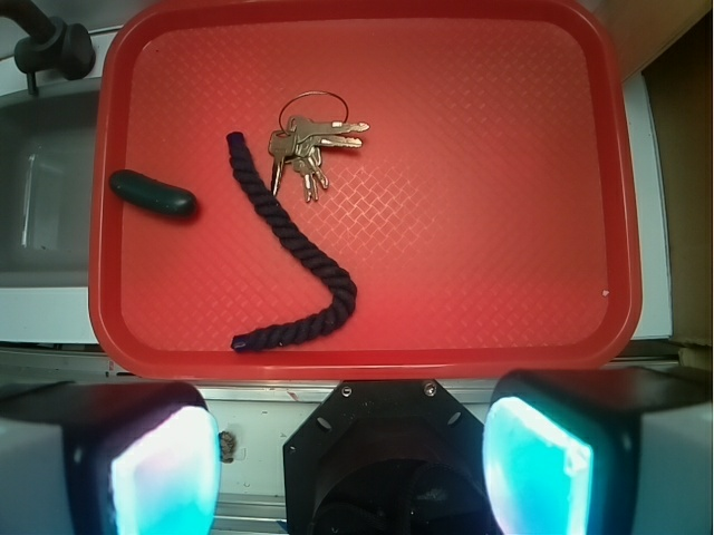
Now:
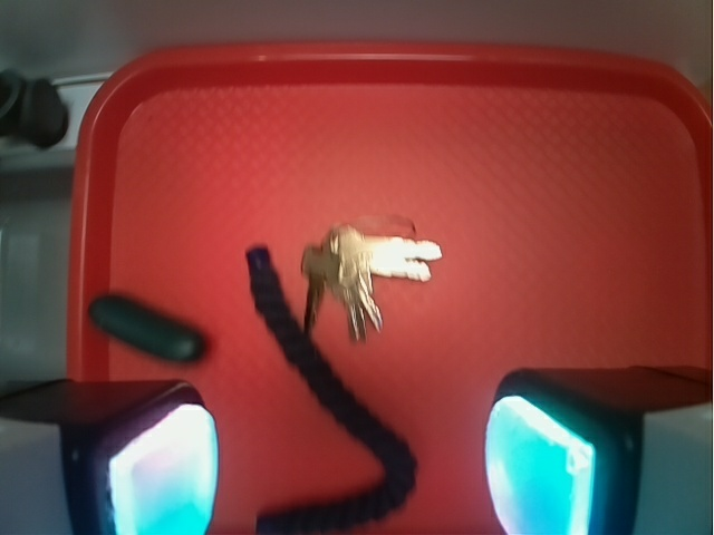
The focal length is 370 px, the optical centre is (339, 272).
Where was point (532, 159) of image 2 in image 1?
[439, 68]
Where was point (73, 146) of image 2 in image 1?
[98, 75]
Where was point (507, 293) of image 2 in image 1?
[422, 162]
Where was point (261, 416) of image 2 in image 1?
[237, 256]
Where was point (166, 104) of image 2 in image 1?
[170, 39]
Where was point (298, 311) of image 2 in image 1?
[266, 176]
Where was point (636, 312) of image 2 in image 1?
[527, 176]
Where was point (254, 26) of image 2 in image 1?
out of view
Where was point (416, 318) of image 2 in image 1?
[354, 181]
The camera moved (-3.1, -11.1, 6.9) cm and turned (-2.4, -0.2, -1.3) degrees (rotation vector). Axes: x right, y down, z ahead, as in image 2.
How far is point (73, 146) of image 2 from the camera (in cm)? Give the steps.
In image 1: (98, 75)
Lens distortion: too large to triangulate
Estimated depth: about 24.1 cm
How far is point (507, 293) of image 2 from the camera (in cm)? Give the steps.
In image 1: (422, 162)
Lens distortion: small
Without the rotation = (422, 162) rotated by (2.4, 0.2, 1.3) degrees = (427, 147)
Shift in y = 147 - 293 = -146 px
Pixels from centre = 147 - 272 = -125 px
Depth = (focal length * move down - pixels from centre * move ahead) / shift = (370 * (-11.1) - (-125) * 6.9) / (-146) = (-4107 - (-862.5)) / (-146) = -3244.5 / (-146) = 22.2 cm
